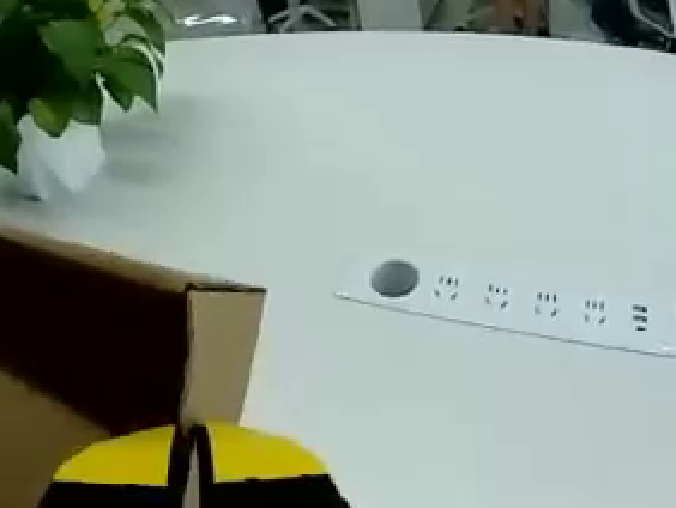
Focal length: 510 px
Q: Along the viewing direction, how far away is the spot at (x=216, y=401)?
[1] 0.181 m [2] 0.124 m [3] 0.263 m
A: [2] 0.124 m
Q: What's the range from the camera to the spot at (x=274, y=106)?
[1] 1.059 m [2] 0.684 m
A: [2] 0.684 m
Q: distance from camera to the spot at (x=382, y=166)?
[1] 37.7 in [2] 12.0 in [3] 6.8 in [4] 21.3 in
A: [4] 21.3 in
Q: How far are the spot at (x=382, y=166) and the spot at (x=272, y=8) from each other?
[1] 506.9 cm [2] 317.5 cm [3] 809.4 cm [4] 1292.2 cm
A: [2] 317.5 cm
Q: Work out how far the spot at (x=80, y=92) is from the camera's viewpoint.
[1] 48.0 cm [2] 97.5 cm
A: [1] 48.0 cm
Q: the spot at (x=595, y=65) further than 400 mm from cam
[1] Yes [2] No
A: [1] Yes
